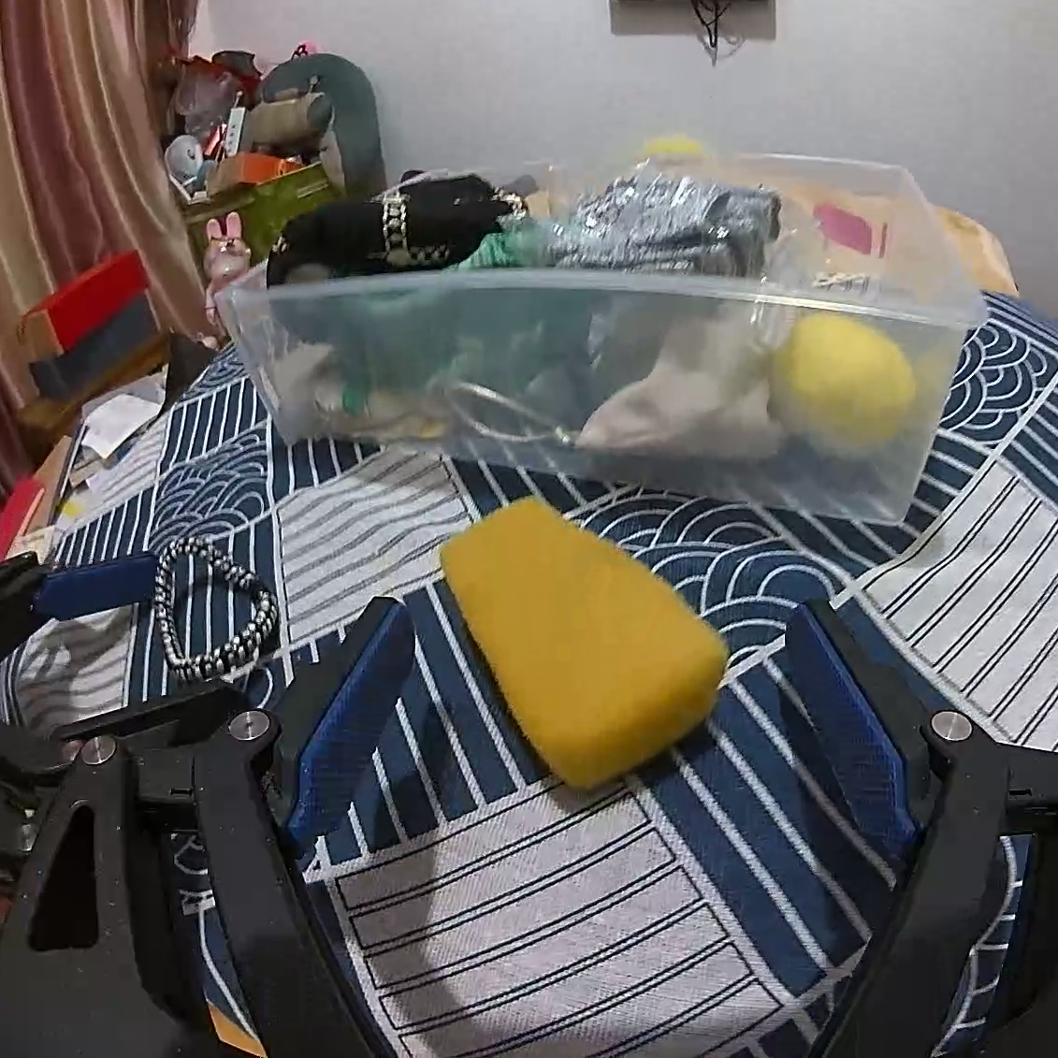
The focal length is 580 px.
**With a dark bar growing down from the image's top, would the yellow sponge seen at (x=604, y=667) stay uncovered longer than the yellow ball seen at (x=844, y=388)?
A. yes
B. no**
A

**In Hebrew reading order, which of the yellow sponge or the yellow ball would be read first?
A. the yellow ball
B. the yellow sponge**
A

**Counting sideways only, which of the yellow ball or the yellow sponge sits farther from the right side of the frame?
A. the yellow sponge
B. the yellow ball**
A

**Treating the image as a 2D array with row 0 at the bottom, is the yellow ball in a lower-numbered row than the yellow sponge?
A. no
B. yes**
A

